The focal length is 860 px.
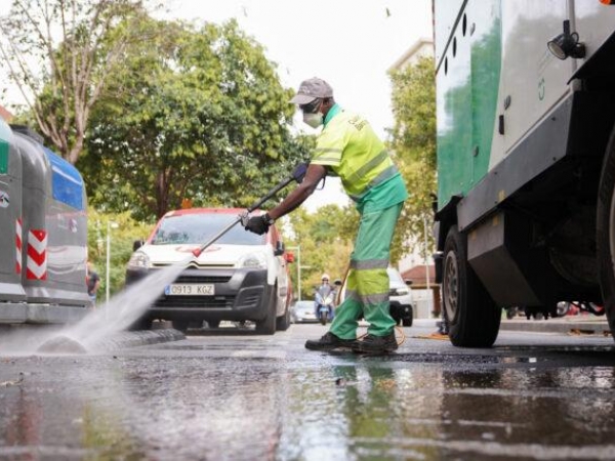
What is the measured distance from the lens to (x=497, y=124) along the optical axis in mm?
5283

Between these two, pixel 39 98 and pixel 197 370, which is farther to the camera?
pixel 39 98

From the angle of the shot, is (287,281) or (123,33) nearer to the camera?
(287,281)

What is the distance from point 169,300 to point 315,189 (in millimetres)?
5887

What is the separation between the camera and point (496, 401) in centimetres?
293

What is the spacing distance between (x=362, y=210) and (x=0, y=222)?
3.78m

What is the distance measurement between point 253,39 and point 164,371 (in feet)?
68.7

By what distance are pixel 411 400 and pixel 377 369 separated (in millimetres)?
1457

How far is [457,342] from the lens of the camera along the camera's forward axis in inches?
276

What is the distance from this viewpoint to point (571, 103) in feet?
12.0

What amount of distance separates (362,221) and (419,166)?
2746cm

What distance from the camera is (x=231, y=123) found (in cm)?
2276

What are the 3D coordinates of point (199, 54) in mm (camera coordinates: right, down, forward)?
(-2959, -4816, 23744)

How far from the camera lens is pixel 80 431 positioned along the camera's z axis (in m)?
2.35

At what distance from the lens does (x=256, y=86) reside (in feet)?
77.2

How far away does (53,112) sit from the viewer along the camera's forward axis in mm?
19466

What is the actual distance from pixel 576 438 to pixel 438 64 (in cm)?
601

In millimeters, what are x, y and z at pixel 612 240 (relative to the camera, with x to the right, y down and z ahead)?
(1225, 39, 3431)

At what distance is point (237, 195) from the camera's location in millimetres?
23022

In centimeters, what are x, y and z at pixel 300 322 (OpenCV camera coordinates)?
(-30, 423, 3984)

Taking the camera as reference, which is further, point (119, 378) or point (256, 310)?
point (256, 310)

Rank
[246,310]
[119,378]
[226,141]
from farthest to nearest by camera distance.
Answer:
[226,141] → [246,310] → [119,378]

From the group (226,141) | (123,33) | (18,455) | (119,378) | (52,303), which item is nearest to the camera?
(18,455)
